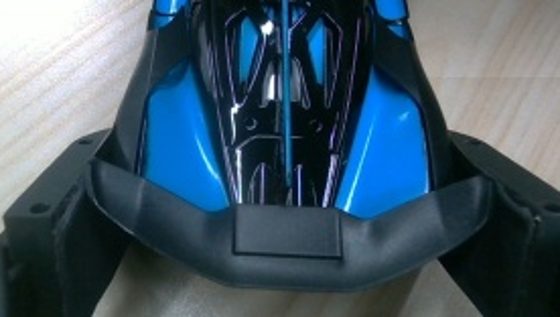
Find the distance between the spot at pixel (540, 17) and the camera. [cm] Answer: About 14.7 centimeters.
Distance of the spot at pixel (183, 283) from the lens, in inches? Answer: About 3.9 inches.
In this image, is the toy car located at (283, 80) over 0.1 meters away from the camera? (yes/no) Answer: No.
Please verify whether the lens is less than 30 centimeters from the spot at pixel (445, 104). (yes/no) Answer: Yes.
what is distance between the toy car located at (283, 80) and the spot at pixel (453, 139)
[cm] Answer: About 3.6 centimeters.
